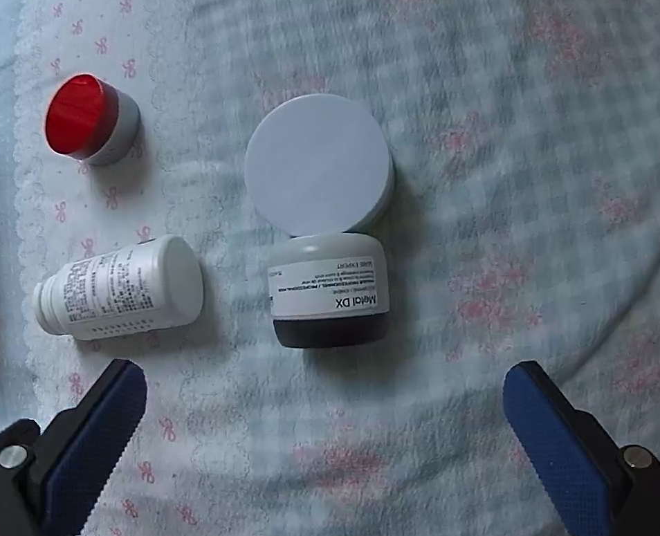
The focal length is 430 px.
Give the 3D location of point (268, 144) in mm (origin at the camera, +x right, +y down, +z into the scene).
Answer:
(-27, -54, 179)

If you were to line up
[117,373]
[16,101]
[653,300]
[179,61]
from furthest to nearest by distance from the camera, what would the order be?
[16,101], [179,61], [653,300], [117,373]

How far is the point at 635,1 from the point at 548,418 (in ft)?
0.865

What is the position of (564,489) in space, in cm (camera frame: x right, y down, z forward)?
(5.1, 4.9, 7.4)

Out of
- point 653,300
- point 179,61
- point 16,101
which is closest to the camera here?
point 653,300

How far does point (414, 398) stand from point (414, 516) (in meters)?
0.069

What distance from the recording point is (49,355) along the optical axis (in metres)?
0.239

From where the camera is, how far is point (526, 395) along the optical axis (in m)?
0.099

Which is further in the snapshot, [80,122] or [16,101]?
[16,101]

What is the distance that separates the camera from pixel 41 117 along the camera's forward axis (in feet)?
0.796

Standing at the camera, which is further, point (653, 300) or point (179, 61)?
point (179, 61)

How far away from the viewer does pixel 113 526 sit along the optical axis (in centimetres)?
22.9

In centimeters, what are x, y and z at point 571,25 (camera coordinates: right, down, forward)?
(13.9, -13.5, 18.5)

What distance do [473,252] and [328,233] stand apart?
7.3cm

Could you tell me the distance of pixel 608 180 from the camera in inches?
7.23

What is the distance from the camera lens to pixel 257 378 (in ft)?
0.698

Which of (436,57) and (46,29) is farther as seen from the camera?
(46,29)

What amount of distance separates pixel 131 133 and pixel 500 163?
20.7cm

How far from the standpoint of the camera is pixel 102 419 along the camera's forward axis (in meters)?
0.086

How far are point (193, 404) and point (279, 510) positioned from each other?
0.076m

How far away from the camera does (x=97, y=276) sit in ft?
0.619

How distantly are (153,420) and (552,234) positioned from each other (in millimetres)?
241

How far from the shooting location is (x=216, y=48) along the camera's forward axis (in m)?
0.220
